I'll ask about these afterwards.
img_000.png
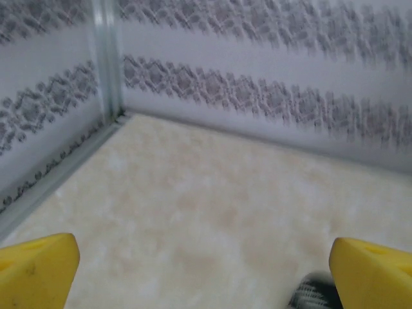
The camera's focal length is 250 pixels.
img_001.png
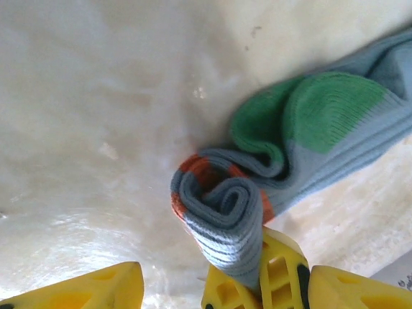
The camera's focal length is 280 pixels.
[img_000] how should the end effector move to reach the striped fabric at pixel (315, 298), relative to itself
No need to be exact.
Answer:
112 millimetres right, 165 millimetres down and 94 millimetres forward, relative to the hand.
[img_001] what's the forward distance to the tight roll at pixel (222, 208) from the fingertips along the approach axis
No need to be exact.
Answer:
22 millimetres in the pointing direction.
